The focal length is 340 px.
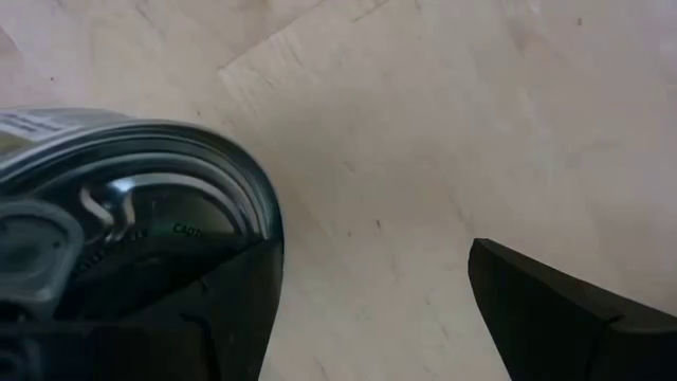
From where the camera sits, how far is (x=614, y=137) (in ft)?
0.44

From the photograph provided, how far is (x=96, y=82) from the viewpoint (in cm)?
10.5

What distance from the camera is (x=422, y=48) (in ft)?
0.39

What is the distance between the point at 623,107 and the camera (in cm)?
13.2

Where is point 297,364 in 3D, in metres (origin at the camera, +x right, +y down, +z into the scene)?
(-0.017, 0.068, 0.134)

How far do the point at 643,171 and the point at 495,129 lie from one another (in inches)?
2.73

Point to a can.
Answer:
(116, 212)

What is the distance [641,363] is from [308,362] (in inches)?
4.33

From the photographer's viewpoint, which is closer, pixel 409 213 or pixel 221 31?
pixel 221 31

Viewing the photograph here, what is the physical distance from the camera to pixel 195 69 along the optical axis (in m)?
0.11

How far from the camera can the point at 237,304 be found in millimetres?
71

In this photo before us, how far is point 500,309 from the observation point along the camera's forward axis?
0.09 m

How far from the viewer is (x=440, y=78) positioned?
120 millimetres

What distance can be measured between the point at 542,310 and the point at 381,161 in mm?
69

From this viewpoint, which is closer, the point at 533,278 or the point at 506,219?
the point at 533,278

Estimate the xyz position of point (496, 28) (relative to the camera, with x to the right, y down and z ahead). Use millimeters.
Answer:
(55, -58, 120)

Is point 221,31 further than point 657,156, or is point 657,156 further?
point 657,156

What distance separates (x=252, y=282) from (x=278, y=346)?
0.211ft
